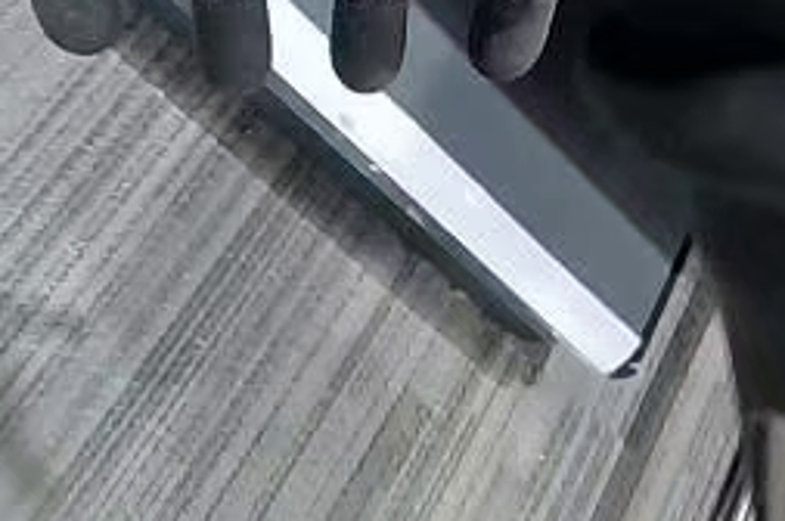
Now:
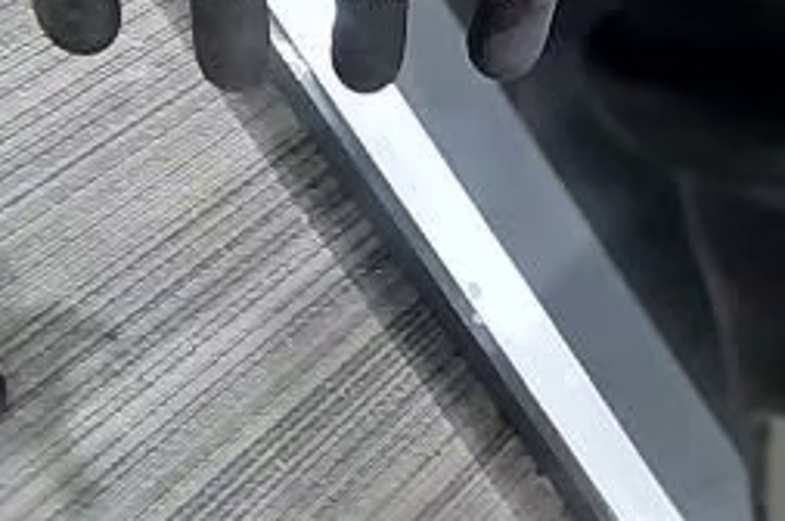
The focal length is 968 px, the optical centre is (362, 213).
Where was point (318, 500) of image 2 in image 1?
[246, 367]
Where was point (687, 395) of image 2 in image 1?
[570, 176]
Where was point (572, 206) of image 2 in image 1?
[423, 19]
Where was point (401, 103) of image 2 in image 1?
out of view
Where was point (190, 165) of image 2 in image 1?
[27, 68]
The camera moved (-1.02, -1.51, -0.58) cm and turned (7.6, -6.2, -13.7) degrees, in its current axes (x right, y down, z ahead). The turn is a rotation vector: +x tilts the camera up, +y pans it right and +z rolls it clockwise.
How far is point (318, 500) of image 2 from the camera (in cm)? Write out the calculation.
In image 1: (246, 367)
Lens distortion: small
Without the rotation = (246, 367) rotated by (-7.6, 6.2, 13.7) degrees = (299, 479)
Parallax in y = 479 - 500 = -21 px
Pixels from centre = 479 - 213 = 266 px
Depth = (focal length * move down - pixels from centre * move ahead) / parallax = (968 * (-1.51) - 266 * (-0.58)) / (-21) = (-1461.68 - (-154.28)) / (-21) = -1307.4 / (-21) = 62.3 cm
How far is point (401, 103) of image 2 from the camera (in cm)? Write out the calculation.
In image 1: out of view, so can't triangulate
Depth ≈ 54.2 cm
